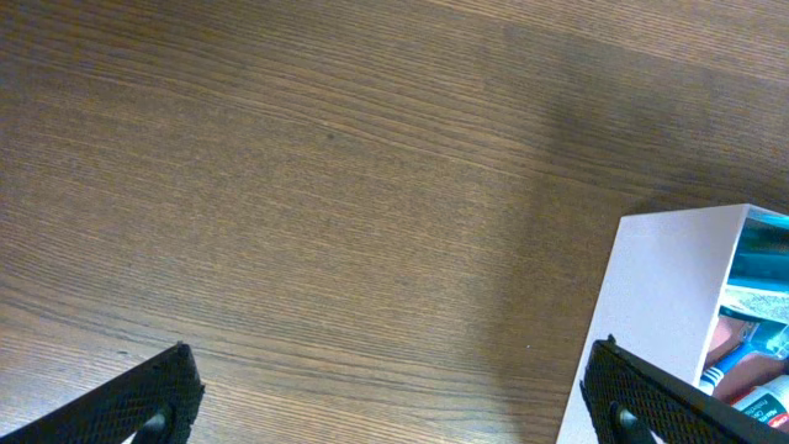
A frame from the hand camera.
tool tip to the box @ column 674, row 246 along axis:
4.4 in
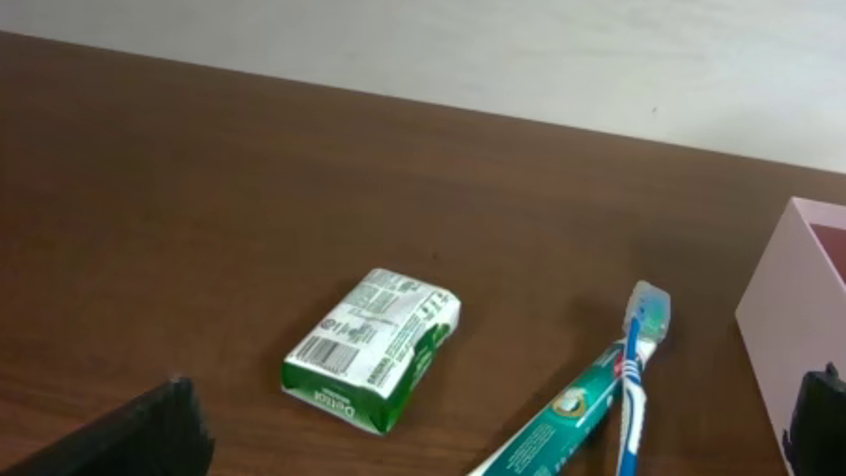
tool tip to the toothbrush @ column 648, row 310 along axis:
8.2 in
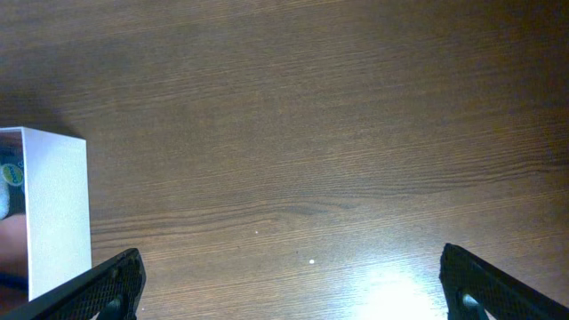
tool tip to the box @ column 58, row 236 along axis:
6.7 in
